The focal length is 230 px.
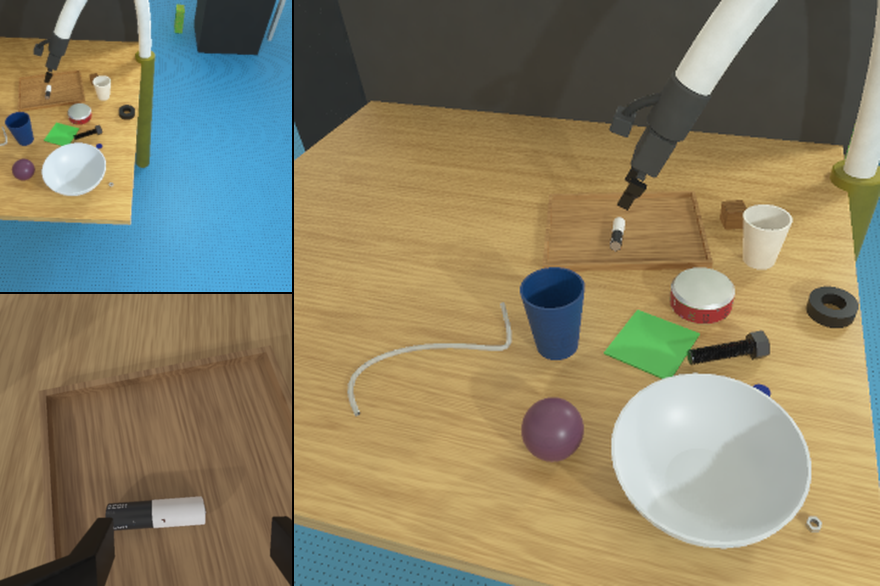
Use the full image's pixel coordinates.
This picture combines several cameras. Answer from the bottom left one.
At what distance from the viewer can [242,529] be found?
0.522 feet

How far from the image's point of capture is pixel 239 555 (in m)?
0.155

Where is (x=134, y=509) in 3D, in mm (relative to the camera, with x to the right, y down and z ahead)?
(-7, 46, 155)

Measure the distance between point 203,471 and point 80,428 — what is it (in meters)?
0.105

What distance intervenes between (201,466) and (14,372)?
18.6 cm

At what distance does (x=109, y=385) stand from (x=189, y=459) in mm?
90

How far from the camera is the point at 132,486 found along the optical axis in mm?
177

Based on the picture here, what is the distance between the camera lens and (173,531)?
164mm

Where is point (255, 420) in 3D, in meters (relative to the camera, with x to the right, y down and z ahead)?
(0.088, -0.016, 0.182)

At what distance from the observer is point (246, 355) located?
19.0cm

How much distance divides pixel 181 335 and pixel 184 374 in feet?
0.146

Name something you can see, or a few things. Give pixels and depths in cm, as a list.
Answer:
- tray (186, 451): 18.0 cm
- battery (157, 513): 15.2 cm

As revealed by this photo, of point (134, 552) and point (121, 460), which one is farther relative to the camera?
point (121, 460)

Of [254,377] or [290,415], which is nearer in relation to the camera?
[290,415]

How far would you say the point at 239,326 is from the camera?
213 millimetres

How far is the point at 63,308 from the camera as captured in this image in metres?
0.241

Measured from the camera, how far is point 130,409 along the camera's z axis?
19.6 centimetres
